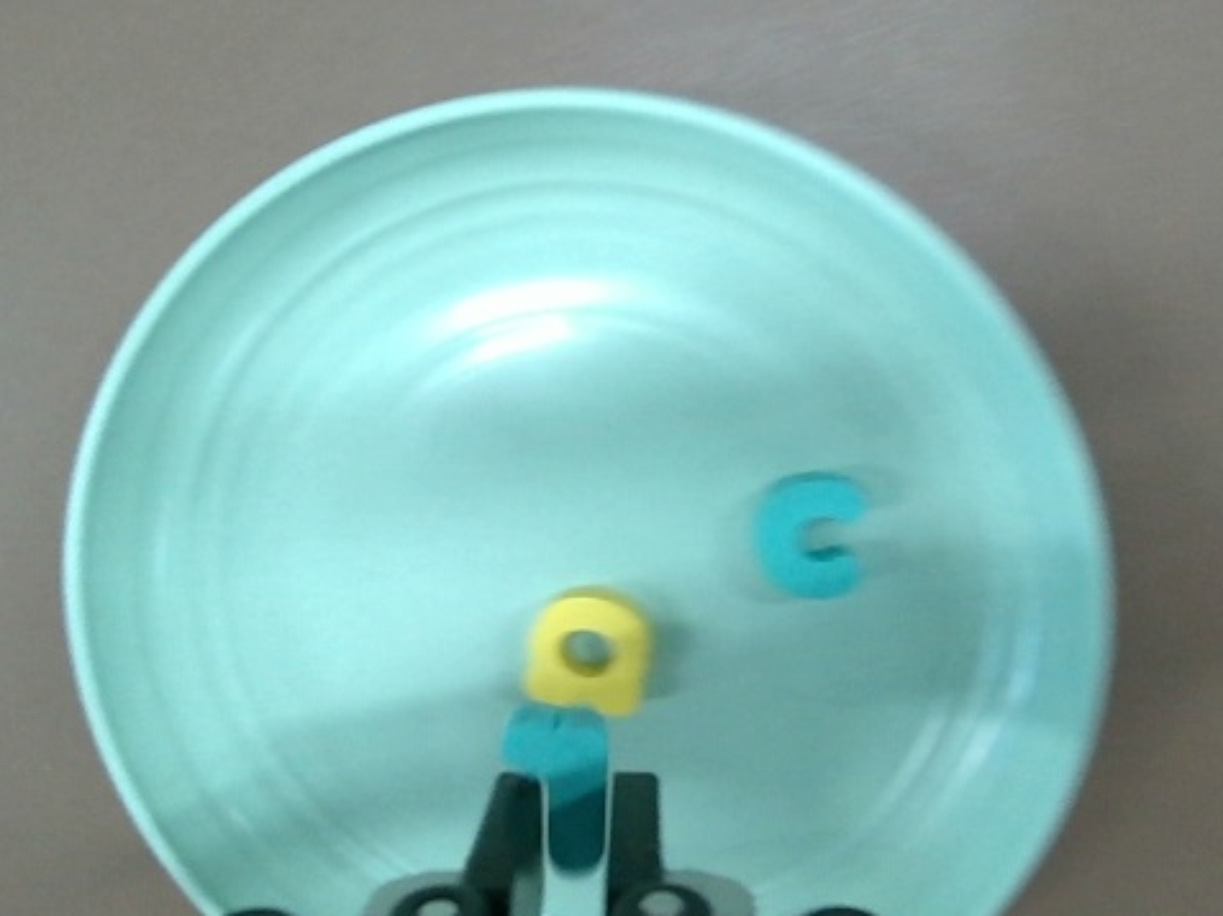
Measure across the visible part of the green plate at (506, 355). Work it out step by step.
Real size ≈ 19.3 cm
Opposite edges: (72, 502), (1104, 531)
Size in pixels = sqrt((1104 - 72)^2 + (531 - 502)^2) = 1032 px
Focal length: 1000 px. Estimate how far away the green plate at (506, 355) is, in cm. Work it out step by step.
Depth = focal length * real size / size in pixels = 1000 * 19.3 / 1032 = 18.7 cm
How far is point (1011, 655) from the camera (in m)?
0.191
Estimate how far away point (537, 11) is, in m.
0.191
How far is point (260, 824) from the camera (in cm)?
21.3
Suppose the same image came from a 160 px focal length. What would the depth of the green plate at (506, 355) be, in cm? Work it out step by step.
Depth = focal length * real size / size in pixels = 160 * 19.3 / 1032 = 3.0 cm
